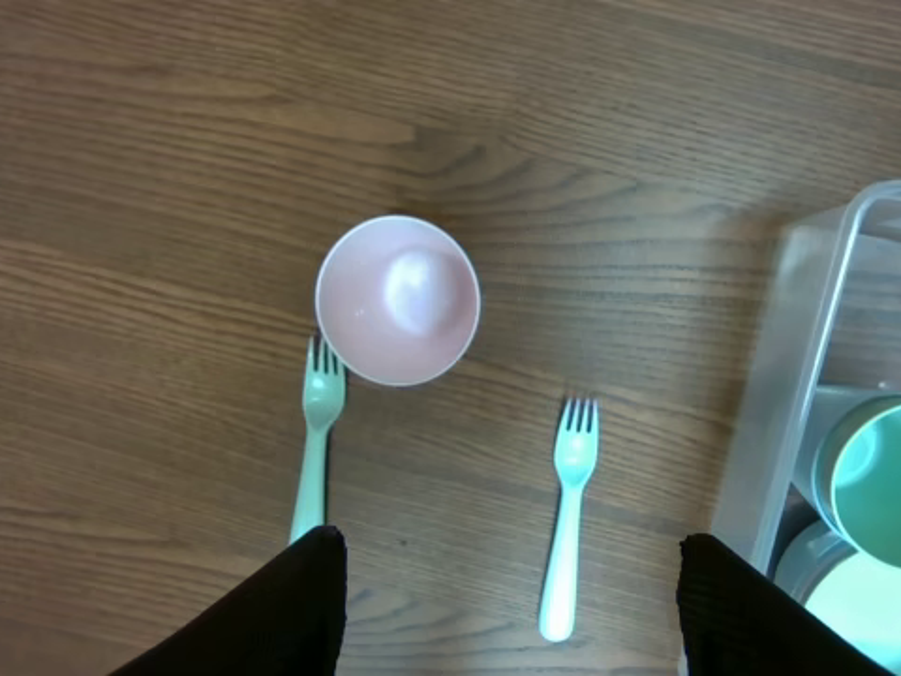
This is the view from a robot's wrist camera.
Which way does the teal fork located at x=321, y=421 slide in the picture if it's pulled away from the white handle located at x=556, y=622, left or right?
left

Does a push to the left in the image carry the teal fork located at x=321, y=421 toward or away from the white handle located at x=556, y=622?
away from

